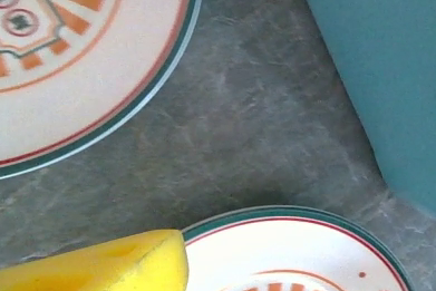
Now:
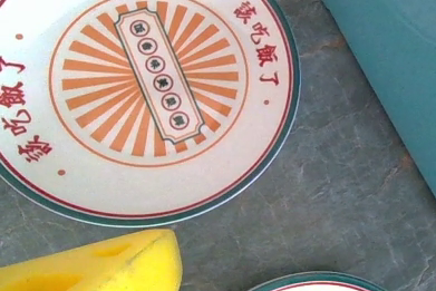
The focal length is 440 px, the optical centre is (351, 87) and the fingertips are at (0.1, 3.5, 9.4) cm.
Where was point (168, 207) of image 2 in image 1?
[28, 148]
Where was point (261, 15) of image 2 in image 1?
out of view
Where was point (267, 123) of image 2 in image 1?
[159, 16]
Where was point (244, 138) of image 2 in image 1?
[129, 40]
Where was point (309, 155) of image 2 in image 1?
[231, 56]
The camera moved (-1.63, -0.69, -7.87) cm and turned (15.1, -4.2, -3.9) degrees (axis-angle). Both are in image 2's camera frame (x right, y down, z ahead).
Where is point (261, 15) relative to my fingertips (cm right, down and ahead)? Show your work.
Match in image 1: out of view, so can't triangulate
Depth by eye ≈ 29.6 cm
Right of the camera = (x − centre x) × depth / focal length = (261 − 351) × 29.6 / 440 = -6.1 cm
Down from the camera = (y − centre y) × depth / focal length = (15 − 87) × 29.6 / 440 = -4.8 cm
Offset = (right, down, depth) − fingertips = (-6.1, -4.8, 29.6) − (0.1, 3.5, 9.4) = (-6.2, -8.3, 20.2) cm
Between the fingers? no
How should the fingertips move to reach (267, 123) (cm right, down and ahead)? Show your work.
Match in image 1: (159, 16)
Lens distortion: small
Corrected for the turn = (159, 16) rotated by (-15.1, 4.2, 3.9) degrees = (199, 122)
Parallax in x = 199 − 267 = -68 px
Pixels from centre = 199 − 351 = -152 px
Depth = (focal length × move right − pixels from centre × move ahead) / parallax = (440 × (-1.63) − (-152) × (-7.87)) / (-68) = (-717.2 − 1196.24) / (-68) = -1913.44 / (-68) = 28.1 cm
Right of the camera = (x − centre x) × depth / focal length = (267 − 351) × 28.1 / 440 = -5.4 cm
Down from the camera = (y − centre y) × depth / focal length = (123 − 87) × 28.1 / 440 = 2.3 cm
Offset = (right, down, depth) − fingertips = (-5.4, 2.3, 28.1) − (0.1, 3.5, 9.4) = (-5.5, -1.2, 18.7) cm
Between the fingers? no
